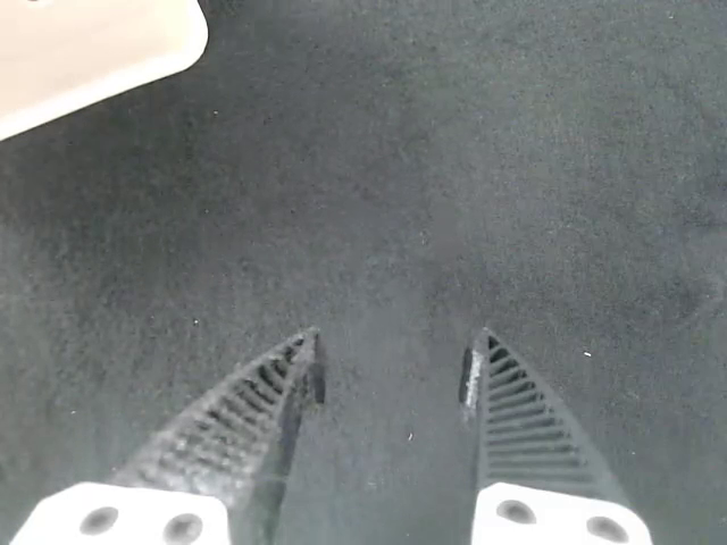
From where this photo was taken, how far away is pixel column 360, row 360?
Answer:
about 20.0 centimetres
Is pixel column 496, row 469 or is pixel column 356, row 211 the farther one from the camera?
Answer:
pixel column 356, row 211
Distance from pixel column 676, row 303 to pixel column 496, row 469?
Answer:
about 15.4 centimetres
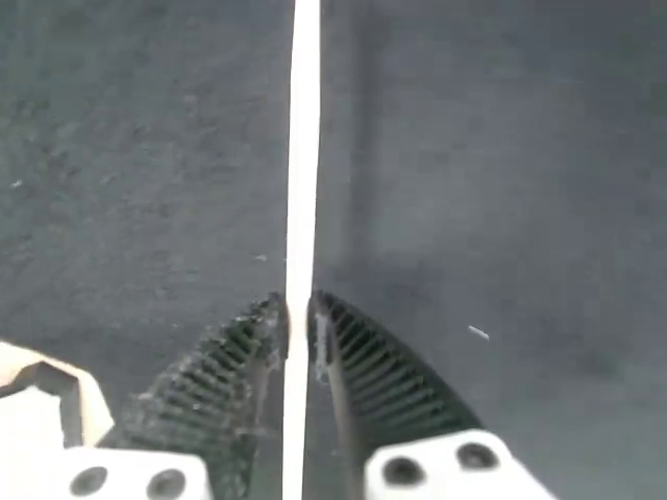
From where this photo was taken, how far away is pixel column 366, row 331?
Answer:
about 11.1 centimetres
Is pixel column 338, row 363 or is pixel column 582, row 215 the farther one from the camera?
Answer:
pixel column 582, row 215
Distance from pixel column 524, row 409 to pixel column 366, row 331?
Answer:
about 10.2 centimetres
